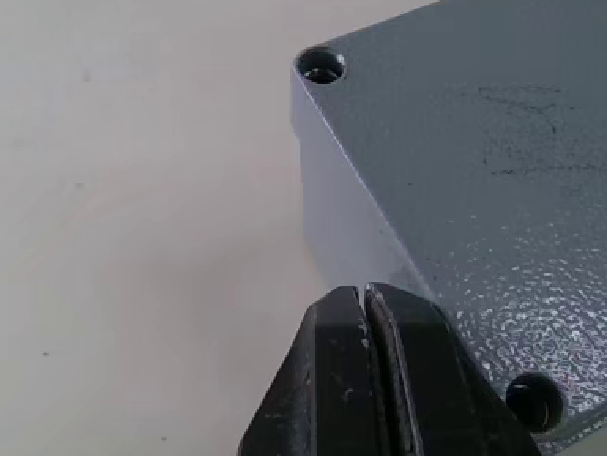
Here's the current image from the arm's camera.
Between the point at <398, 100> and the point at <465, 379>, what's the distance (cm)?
roughly 5.0 centimetres
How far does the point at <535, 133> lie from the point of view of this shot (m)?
roughly 0.100 metres
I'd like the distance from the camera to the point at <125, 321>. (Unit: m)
roughly 0.143 metres
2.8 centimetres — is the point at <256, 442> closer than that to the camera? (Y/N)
N
